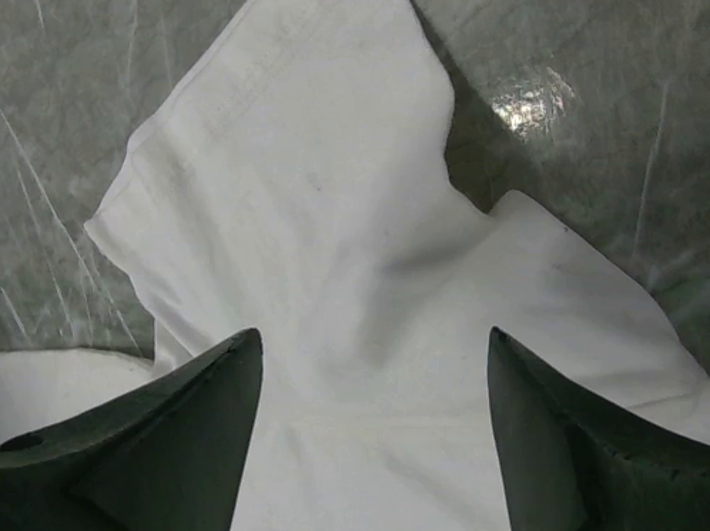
Operator: Where along the depth axis is point x=438, y=234, counting from the camera? Round it. Tell me briefly.
Robot: 7 inches.
Operator: Is the distance from the camera to point x=545, y=343 greater than the distance to point x=10, y=471? (Y/N)
Robot: Y
Operator: Compute the norm of the vector from point x=438, y=234 to point x=10, y=471. Round it. Tell me briefly.
Robot: 5 inches or so.
Operator: I'm trying to tell which is farther from the camera, point x=448, y=340 or point x=602, y=60. Answer in a sentence.
Robot: Point x=448, y=340, it's more distant.
Operator: What's the distance between point x=448, y=340 and point x=602, y=60? Round it. Answer in a sentence.
Robot: It comes to 4 inches.
Operator: Say the depth of point x=542, y=151. Round it. Answer in a sentence.
Robot: The camera is 6 inches from point x=542, y=151.
Operator: For this image, determine the depth of point x=603, y=279. Round it. Tell me briefly.
Robot: Estimated at 6 inches.
